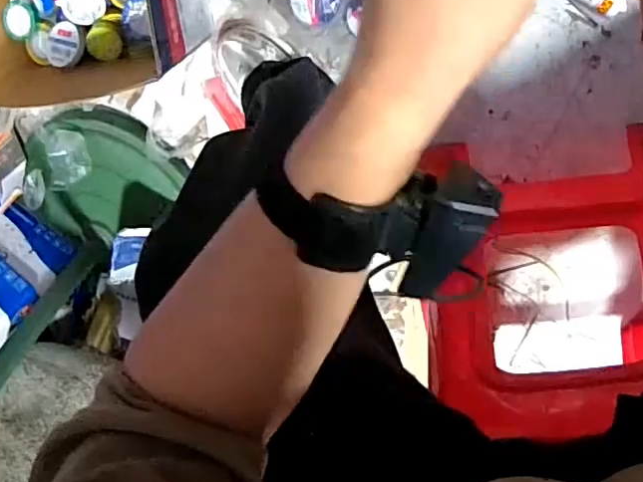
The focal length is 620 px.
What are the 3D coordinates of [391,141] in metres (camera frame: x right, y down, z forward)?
(0.028, -0.040, 0.242)

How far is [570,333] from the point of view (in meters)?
1.05

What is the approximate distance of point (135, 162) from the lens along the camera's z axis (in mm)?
992

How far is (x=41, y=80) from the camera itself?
2.830 ft

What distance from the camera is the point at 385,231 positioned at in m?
0.28

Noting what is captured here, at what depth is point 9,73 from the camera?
84.7cm

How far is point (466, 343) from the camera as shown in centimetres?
62.7

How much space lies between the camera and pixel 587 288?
1005 millimetres

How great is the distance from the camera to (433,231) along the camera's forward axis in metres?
0.28

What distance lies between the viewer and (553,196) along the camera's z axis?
34.41 inches
